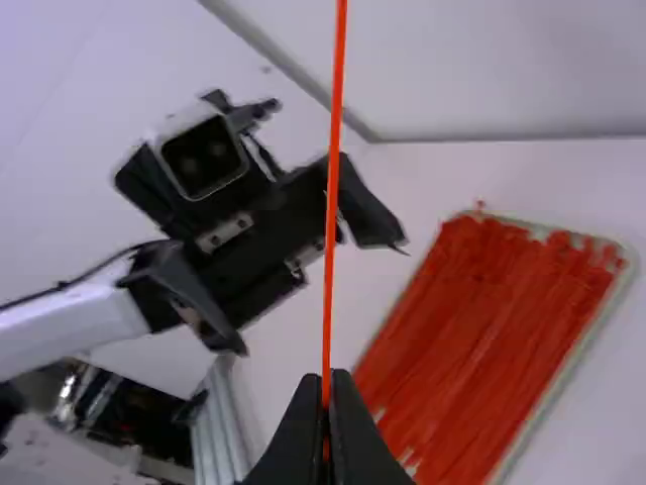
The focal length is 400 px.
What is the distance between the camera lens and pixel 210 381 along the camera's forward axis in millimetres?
911

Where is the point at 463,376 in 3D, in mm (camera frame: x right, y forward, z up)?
(155, 438, -143)

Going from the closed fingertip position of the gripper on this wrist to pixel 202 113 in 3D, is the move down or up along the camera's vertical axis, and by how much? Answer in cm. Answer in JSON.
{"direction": "up", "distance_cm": 10.7}

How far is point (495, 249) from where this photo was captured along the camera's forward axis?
1.635ft

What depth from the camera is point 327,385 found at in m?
0.082

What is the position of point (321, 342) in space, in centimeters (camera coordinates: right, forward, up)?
(-0.5, 70.9, -16.9)

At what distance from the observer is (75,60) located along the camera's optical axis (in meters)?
0.731

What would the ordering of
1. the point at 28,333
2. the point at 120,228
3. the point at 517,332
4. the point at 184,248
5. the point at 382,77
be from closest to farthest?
the point at 184,248 → the point at 28,333 → the point at 517,332 → the point at 382,77 → the point at 120,228

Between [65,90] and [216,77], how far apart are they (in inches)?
11.13

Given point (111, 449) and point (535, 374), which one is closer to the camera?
point (535, 374)

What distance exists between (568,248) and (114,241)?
80.4 cm

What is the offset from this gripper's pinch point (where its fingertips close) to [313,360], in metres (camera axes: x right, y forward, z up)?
(-0.020, 0.603, -0.164)

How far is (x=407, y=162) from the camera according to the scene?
2.638 ft

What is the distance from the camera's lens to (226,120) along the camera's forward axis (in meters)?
0.217

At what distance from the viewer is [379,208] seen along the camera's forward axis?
8.42 inches

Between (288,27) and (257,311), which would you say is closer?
(257,311)

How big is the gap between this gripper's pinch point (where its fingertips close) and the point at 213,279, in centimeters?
18.2

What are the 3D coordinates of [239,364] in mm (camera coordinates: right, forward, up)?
(-197, 919, -272)

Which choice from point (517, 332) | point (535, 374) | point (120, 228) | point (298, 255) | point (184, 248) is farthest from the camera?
point (120, 228)

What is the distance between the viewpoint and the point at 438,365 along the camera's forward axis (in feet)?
1.551

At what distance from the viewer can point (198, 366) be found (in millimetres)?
944

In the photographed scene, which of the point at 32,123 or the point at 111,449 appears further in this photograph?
the point at 111,449

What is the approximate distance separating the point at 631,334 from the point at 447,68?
1.358ft

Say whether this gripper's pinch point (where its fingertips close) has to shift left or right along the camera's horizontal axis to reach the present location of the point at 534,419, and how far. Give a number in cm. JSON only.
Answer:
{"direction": "right", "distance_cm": 19.2}

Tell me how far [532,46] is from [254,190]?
382 mm

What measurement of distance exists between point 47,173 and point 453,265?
756 mm

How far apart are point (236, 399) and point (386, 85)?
69.9cm
